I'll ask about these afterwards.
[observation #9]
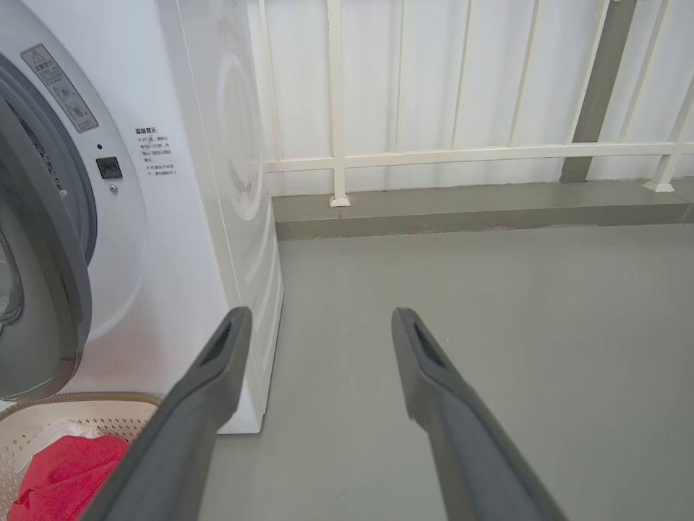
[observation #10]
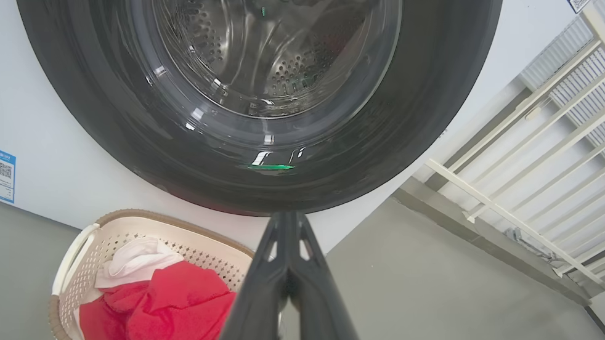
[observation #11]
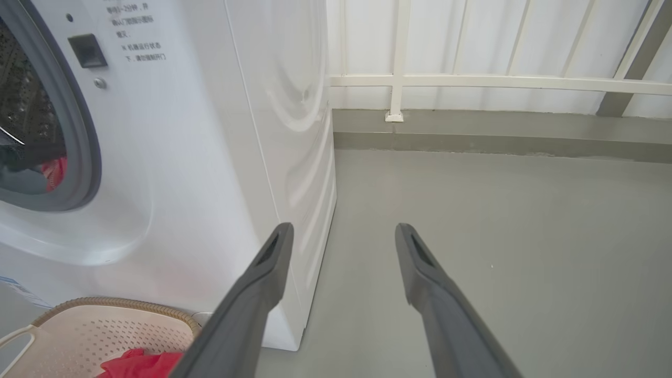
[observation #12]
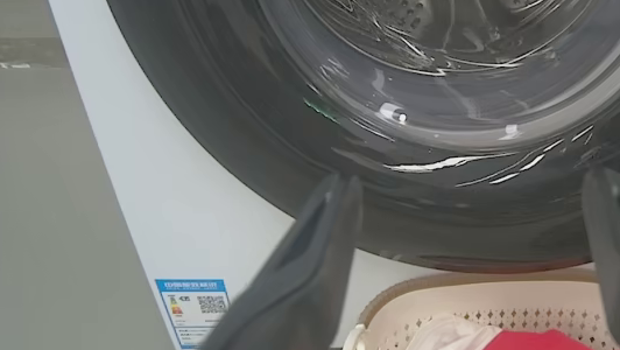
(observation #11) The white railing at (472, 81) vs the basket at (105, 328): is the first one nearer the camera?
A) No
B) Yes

A

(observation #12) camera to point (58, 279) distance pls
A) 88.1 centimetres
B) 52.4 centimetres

A

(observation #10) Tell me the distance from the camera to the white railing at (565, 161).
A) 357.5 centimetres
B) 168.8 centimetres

B

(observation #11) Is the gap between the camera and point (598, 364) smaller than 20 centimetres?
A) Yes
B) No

B

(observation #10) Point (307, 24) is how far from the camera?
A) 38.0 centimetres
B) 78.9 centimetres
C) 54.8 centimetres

A

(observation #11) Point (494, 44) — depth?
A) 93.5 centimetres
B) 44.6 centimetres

A

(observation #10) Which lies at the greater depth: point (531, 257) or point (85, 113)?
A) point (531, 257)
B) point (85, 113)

A

